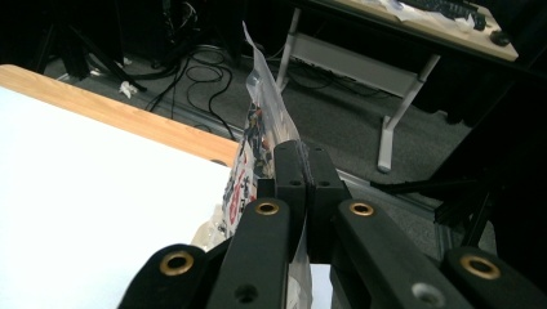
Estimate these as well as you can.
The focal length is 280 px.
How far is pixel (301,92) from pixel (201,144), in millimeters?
1307 millimeters or so.
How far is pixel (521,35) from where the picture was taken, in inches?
42.9 inches.
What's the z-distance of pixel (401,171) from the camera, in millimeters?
The camera is 1463 millimeters from pixel (401,171).
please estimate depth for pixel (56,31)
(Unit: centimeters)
About 127.6 centimeters from the camera.
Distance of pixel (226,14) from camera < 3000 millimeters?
Yep
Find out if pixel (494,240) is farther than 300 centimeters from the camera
Nope
